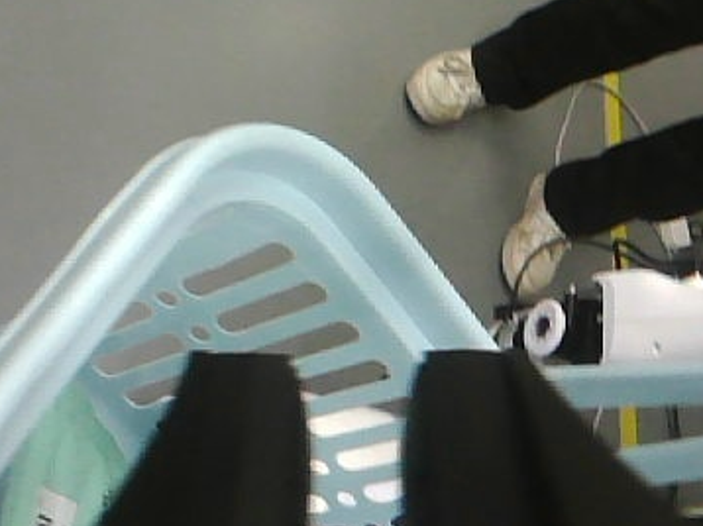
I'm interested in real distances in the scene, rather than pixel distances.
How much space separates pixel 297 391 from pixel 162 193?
13.8 cm

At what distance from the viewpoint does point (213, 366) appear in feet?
0.369

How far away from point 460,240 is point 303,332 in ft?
4.385

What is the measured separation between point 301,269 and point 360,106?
4.086 ft

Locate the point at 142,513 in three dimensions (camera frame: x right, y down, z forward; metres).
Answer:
(-0.018, 0.022, 0.087)

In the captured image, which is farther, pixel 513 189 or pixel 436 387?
pixel 513 189

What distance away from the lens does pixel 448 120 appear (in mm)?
1672

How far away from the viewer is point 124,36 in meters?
1.237

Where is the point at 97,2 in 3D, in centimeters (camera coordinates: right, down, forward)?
(-32.6, -33.3, 121.3)

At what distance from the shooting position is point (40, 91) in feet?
3.752

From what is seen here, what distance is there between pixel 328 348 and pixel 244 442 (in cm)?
25.5

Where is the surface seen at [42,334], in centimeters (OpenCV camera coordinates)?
(-6.7, 1.5, 21.4)

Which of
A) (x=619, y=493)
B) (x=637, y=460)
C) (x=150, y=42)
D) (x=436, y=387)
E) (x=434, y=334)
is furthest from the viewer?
(x=150, y=42)

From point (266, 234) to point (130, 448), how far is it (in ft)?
0.645

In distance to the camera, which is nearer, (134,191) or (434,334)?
(134,191)

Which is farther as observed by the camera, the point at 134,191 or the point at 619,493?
the point at 134,191

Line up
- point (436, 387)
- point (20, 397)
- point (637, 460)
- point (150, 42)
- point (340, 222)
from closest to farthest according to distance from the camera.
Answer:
point (436, 387), point (20, 397), point (340, 222), point (637, 460), point (150, 42)

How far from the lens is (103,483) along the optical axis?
433 mm

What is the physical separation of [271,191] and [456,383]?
0.179m

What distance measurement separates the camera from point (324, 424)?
39.4cm

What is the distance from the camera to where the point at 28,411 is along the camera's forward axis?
21.2cm

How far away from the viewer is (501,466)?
100mm

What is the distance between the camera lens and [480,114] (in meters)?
1.760
